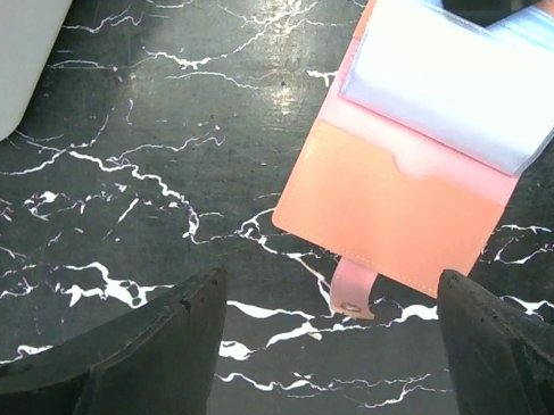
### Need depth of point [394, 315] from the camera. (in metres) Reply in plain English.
0.264 metres, roughly.

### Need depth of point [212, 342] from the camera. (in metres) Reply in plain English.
0.137 metres, roughly.

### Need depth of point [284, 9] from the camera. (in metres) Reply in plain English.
0.242 metres, roughly.

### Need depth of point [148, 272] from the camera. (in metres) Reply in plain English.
0.284 metres, roughly.

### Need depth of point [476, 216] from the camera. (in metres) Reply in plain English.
0.237 metres, roughly.

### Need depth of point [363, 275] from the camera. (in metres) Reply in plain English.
0.260 metres, roughly.

